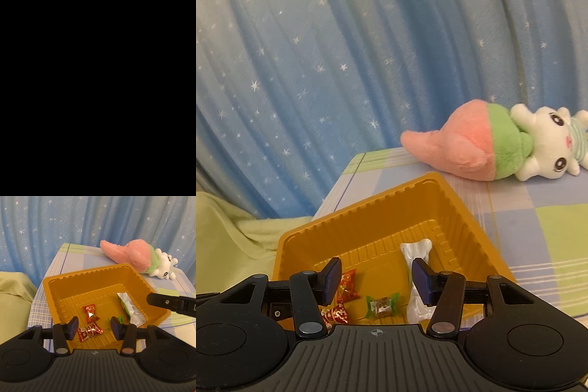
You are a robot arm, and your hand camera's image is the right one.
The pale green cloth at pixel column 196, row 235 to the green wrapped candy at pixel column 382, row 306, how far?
103.5cm
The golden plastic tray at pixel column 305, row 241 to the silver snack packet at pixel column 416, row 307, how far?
20.6cm
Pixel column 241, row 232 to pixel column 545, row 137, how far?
121.9cm
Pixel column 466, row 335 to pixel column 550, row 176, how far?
37.2cm
